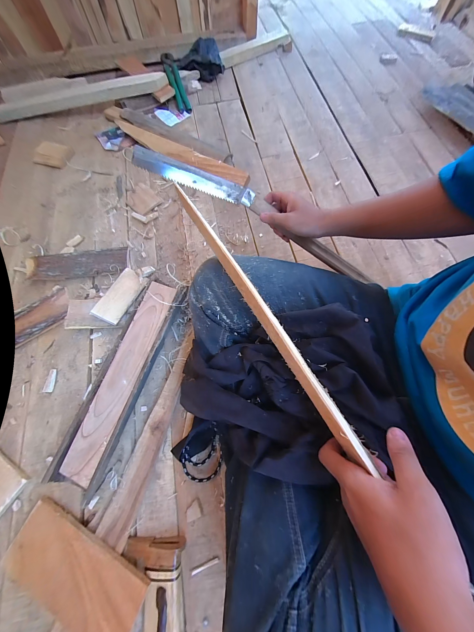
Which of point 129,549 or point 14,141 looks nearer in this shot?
point 129,549

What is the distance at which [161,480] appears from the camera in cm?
41.8

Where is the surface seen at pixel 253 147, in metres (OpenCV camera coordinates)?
(0.053, -0.550, 0.746)

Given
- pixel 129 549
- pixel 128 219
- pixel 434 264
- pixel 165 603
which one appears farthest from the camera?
pixel 128 219

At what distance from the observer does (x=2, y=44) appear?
99.2 cm

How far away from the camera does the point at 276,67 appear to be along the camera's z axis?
3.051ft

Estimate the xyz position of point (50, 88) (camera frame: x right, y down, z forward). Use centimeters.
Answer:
(-70.7, -86.2, 86.1)

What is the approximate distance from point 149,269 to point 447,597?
63.0 cm

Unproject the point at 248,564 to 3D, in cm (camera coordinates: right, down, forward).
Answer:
(1.1, 24.8, 22.2)

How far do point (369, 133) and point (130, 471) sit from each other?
1.127m

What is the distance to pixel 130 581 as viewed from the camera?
337 millimetres

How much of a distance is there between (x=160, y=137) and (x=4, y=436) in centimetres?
90.0

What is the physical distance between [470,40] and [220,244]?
4.947 ft

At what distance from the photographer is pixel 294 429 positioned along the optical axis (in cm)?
28.5

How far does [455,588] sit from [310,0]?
203.2 cm

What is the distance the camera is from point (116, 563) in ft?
1.154

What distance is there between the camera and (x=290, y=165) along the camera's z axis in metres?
0.722

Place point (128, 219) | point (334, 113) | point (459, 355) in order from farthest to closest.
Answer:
1. point (334, 113)
2. point (128, 219)
3. point (459, 355)

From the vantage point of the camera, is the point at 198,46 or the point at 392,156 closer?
the point at 392,156

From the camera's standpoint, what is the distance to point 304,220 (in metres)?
0.387

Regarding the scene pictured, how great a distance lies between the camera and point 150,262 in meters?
0.605

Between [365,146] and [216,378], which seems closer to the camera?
[216,378]

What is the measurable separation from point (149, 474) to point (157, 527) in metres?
0.085
